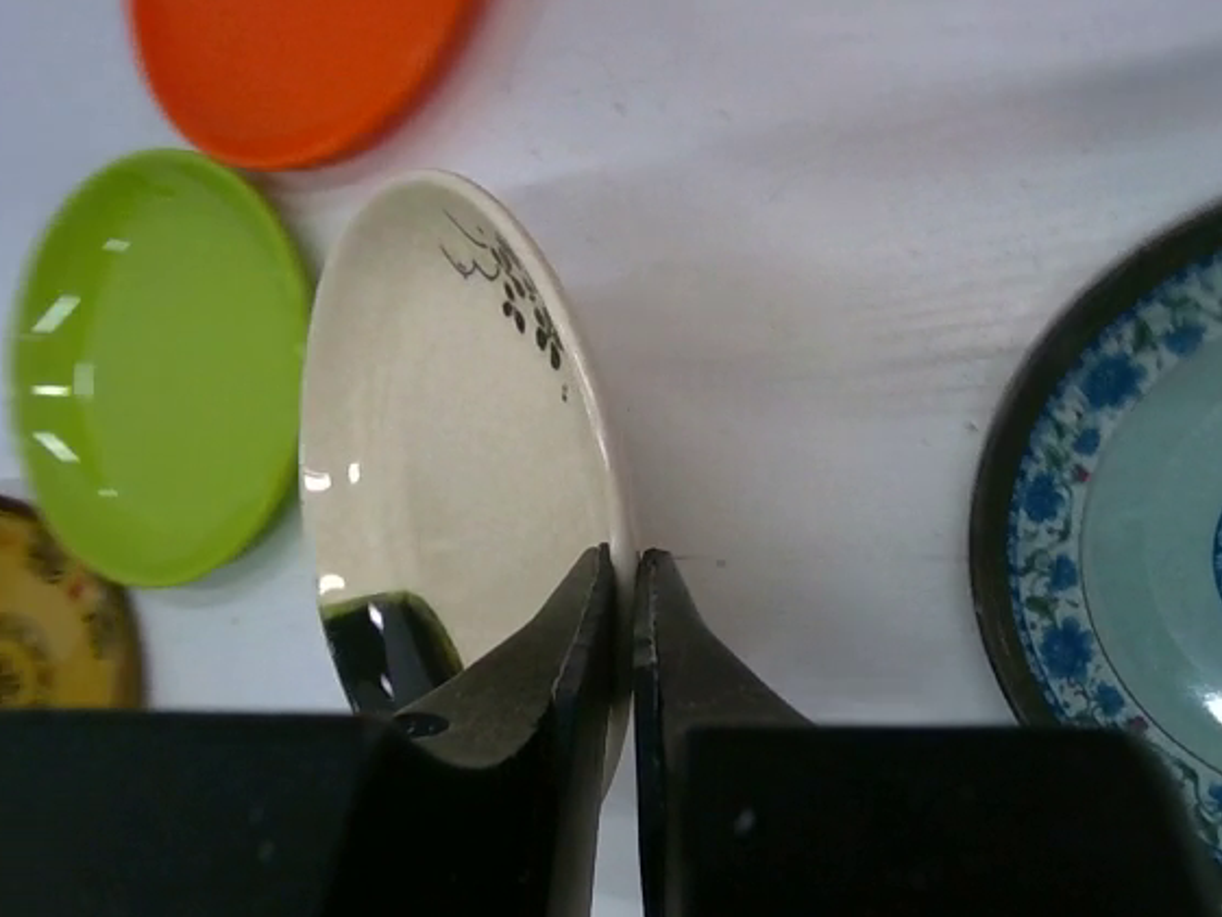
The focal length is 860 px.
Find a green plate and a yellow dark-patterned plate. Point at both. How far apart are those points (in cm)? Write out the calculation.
Green plate: at (157, 332), depth ≈ 30.9 cm
Yellow dark-patterned plate: at (51, 632), depth ≈ 33.4 cm
Difference in the image plane ≈ 12.9 cm
Depth difference = 33.4 - 30.9 = 2.5 cm
Straight-line distance = √(difference in the image plane² + depth difference²) = √(12.9² + 2.5²) = 13.1 cm
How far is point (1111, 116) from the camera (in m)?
0.189
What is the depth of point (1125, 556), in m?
0.186
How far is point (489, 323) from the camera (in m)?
0.187
